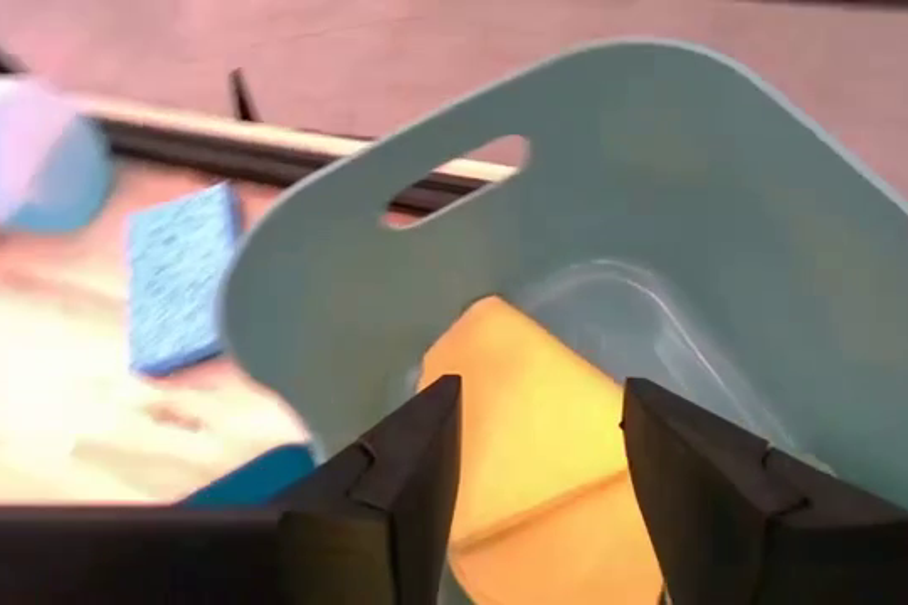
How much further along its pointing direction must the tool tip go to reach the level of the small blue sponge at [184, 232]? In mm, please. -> 213mm.
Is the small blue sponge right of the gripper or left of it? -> Left.
